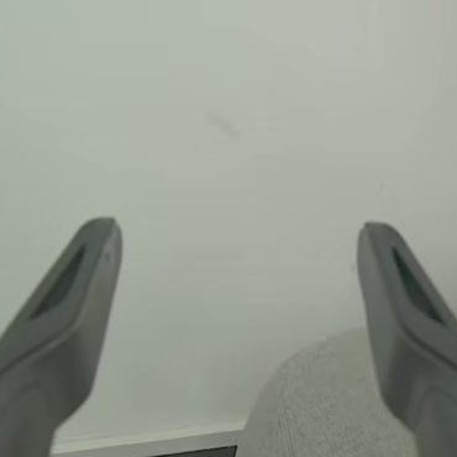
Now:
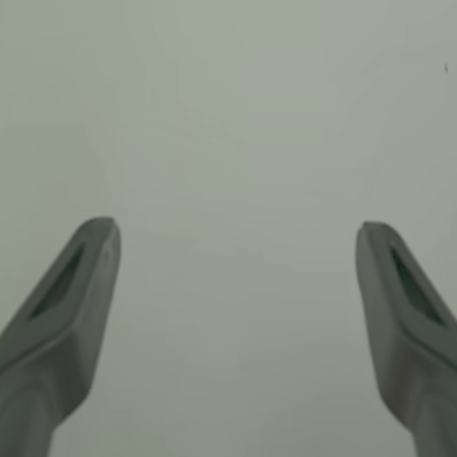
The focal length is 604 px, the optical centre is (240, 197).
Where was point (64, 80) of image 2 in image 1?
out of view
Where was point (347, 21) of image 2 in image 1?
out of view
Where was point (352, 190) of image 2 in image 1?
[94, 98]
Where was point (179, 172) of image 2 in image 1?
out of view
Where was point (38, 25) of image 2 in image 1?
out of view
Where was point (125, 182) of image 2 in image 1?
out of view
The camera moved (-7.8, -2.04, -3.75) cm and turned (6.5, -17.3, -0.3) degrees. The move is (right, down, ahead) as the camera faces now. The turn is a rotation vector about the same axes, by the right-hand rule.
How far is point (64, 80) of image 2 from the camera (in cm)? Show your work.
Match in image 1: out of view, so can't triangulate
Estimated depth ≈ 67.2 cm
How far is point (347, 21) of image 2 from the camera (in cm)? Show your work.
Match in image 1: out of view, so can't triangulate
Estimated depth ≈ 60.1 cm
